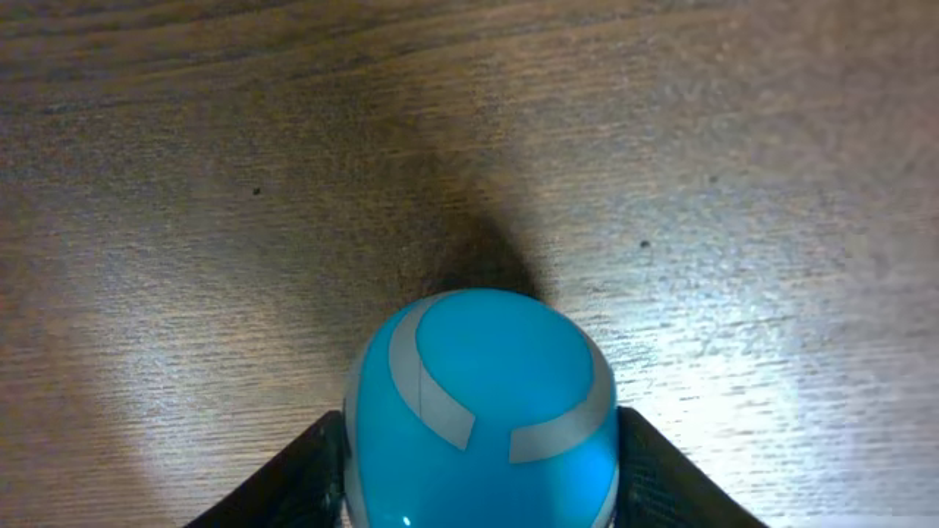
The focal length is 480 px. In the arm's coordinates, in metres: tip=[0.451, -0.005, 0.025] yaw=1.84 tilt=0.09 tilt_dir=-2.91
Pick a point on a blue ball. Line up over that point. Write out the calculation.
Blue ball: at (483, 396)
Going straight down, the gripper lands at: (464, 437)
Offset right in the image ≈ 0.004 m
Offset up in the image ≈ 0.018 m
Image right, in the arm's axes = (cos(yaw), sin(yaw)) = (cos(1.84), sin(1.84)) = (-0.266, 0.964)
Image up, in the arm's axes = (-sin(yaw), cos(yaw)) = (-0.964, -0.266)
Move = offset right × image right + offset up × image up = 0.004 × (-0.266, 0.964) + 0.018 × (-0.964, -0.266) = (-0.018, -0.001) m
Target = tip + move = (0.451, -0.005) + (-0.018, -0.001) = (0.433, -0.006) m
Distance to move = √((-0.018)² + (-0.001)²) = 0.018 m
Lined up before moving (within 0.02 m)? 0.018 < 0.02, so yes
